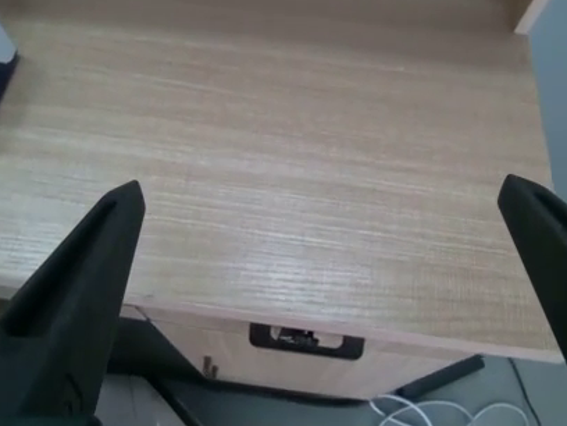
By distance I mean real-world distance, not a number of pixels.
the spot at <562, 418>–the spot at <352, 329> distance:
945mm.
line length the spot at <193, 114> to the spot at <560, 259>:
367mm.
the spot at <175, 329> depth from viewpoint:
511mm.
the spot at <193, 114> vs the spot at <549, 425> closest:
The spot at <193, 114>.
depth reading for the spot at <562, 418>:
1005mm.
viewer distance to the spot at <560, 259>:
98mm.
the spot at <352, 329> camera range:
351mm.
